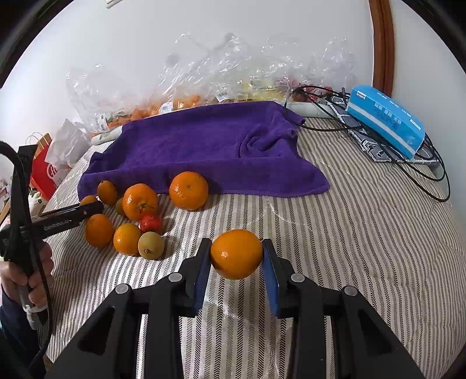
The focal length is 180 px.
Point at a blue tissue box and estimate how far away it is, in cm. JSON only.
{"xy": [367, 104], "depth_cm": 21.4}
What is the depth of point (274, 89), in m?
0.32
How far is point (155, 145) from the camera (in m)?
0.31
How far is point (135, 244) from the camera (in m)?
0.15
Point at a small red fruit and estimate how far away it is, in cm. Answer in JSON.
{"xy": [149, 223], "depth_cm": 16.5}
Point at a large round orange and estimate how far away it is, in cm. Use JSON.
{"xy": [236, 250], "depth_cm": 9.8}
